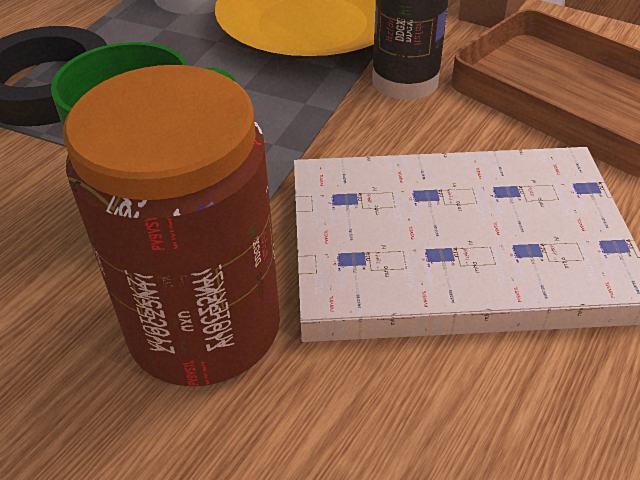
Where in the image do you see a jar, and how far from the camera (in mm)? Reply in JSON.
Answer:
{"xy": [178, 218], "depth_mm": 292}

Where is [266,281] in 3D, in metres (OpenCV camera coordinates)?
(-0.027, 0.021, 0.360)

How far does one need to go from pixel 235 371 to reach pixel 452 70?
0.34 m

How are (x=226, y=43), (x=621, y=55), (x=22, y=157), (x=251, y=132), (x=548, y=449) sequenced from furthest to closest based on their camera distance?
(x=226, y=43) > (x=621, y=55) > (x=22, y=157) > (x=548, y=449) > (x=251, y=132)

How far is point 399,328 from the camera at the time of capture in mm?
401

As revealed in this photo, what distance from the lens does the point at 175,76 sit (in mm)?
326

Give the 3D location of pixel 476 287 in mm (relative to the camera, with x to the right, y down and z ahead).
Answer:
(90, 27, 407)

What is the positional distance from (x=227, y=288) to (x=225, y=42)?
1.191ft

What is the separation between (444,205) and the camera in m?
0.46

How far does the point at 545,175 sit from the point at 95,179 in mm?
307

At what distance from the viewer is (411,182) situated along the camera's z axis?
18.56 inches

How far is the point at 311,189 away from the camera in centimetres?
46.8

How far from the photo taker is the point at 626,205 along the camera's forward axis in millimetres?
481

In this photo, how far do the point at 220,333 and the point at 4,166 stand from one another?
0.27m

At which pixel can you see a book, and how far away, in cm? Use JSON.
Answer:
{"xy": [461, 245], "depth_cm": 43.0}

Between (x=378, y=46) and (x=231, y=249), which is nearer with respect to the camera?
(x=231, y=249)

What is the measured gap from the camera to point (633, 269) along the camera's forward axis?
41.5 centimetres

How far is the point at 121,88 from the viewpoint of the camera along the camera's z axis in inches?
12.60

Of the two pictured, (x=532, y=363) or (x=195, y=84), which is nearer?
(x=195, y=84)
